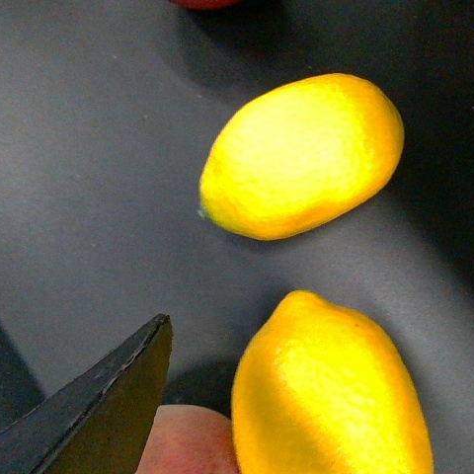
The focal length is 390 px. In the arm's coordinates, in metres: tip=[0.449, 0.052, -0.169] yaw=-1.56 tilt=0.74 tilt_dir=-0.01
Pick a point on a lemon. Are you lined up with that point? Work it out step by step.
Lemon: at (332, 390)
Where the gripper would land if lowered vertically: (318, 329)
Offset right in the picture ≈ 0.004 m
Offset up in the picture ≈ -0.017 m
Picture right, in the arm's axes = (cos(yaw), sin(yaw)) = (cos(-1.56), sin(-1.56)) = (0.011, -1.000)
Picture up, in the arm's axes = (-sin(yaw), cos(yaw)) = (1.000, 0.011)
Move = offset right × picture right + offset up × picture up = 0.004 × (0.011, -1.000) + (-0.017) × (1.000, 0.011) = (-0.017, -0.004) m
Goal = tip + move = (0.449, 0.052) + (-0.017, -0.004) = (0.432, 0.048) m
Distance to move = √((-0.017)² + (-0.004)²) = 0.017 m
Lined up (within 0.02 m)? 0.017 < 0.02, so yes
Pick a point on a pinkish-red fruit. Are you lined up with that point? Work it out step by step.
Pinkish-red fruit: at (182, 439)
Where the gripper would land if lowered vertically: (318, 329)
Offset right in the picture ≈ -0.042 m
Offset up in the picture ≈ -0.035 m
Picture right, in the arm's axes = (cos(yaw), sin(yaw)) = (cos(-1.56), sin(-1.56)) = (0.011, -1.000)
Picture up, in the arm's axes = (-sin(yaw), cos(yaw)) = (1.000, 0.011)
Move = offset right × picture right + offset up × picture up = -0.042 × (0.011, -1.000) + (-0.035) × (1.000, 0.011) = (-0.035, 0.042) m
Goal = tip + move = (0.449, 0.052) + (-0.035, 0.042) = (0.414, 0.094) m
Distance to move = √((-0.035)² + 0.042²) = 0.055 m
Lined up (within 0.02 m)? 0.055 ≥ 0.02, so no
